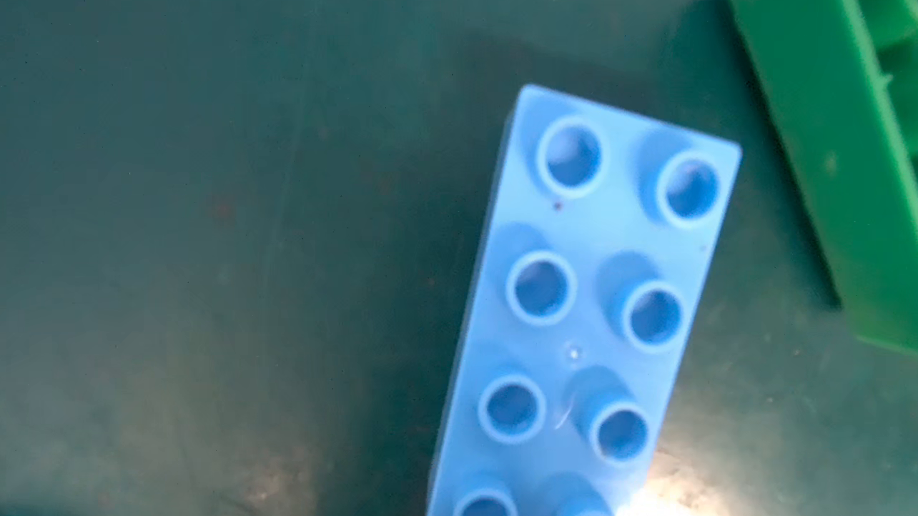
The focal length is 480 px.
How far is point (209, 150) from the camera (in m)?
0.081
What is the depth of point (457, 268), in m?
0.087
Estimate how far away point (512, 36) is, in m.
0.080
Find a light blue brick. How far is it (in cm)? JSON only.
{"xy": [613, 186], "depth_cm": 6.4}
